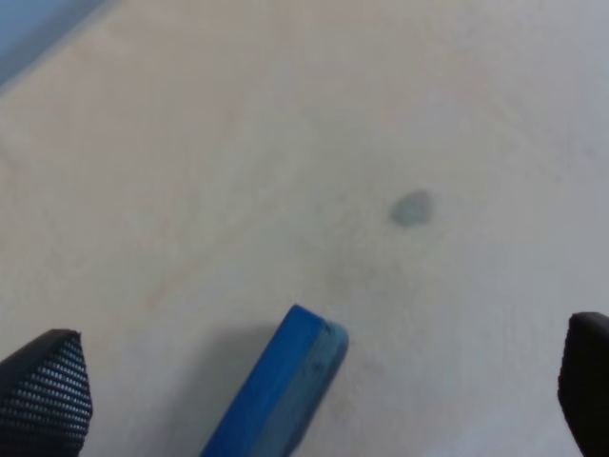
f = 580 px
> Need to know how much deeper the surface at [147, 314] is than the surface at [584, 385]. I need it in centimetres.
16.8 cm
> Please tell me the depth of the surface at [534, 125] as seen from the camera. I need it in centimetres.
32.3 cm
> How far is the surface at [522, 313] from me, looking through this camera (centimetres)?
29.4 cm
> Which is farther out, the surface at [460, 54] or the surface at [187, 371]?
The surface at [460, 54]
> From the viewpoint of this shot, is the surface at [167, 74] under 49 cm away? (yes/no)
Yes
